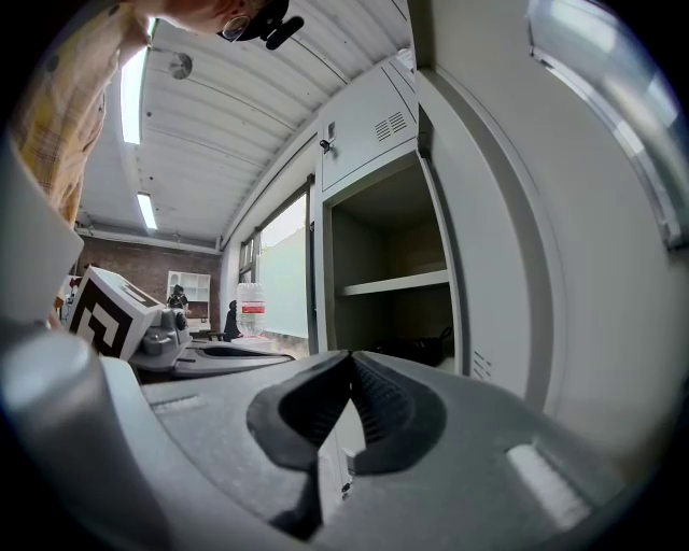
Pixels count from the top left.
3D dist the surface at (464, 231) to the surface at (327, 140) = 47 centimeters.
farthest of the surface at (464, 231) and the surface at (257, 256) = The surface at (257, 256).
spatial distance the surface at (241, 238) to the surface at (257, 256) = 103 centimeters.
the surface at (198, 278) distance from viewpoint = 331 centimeters.
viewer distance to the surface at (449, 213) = 20 centimeters.
